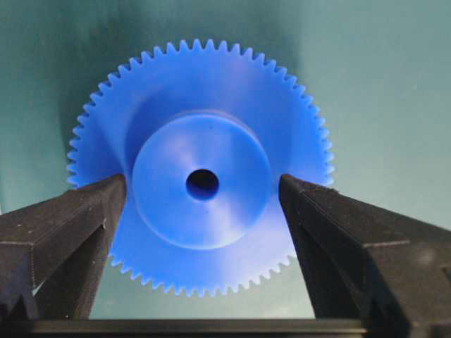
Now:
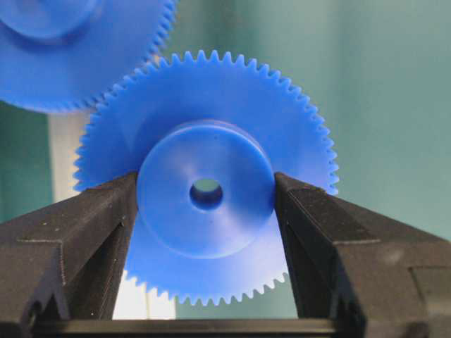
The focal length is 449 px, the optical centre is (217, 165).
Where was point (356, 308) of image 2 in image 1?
on the gripper
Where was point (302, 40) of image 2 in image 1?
out of view
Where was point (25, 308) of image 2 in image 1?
on the gripper
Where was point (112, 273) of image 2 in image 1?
on the gripper
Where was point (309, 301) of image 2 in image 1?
on the gripper
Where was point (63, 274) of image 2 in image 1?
on the gripper
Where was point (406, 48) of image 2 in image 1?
out of view
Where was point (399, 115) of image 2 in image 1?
out of view
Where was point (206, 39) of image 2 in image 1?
out of view
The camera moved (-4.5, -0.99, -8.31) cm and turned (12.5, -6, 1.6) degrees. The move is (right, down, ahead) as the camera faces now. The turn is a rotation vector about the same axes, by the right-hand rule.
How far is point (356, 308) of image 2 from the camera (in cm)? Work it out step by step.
Match in image 1: it moves with the camera, so can't triangulate
Depth by eye ≈ 7.7 cm
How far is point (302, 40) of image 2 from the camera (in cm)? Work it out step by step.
Match in image 1: out of view, so can't triangulate
Depth by eye ≈ 26.8 cm
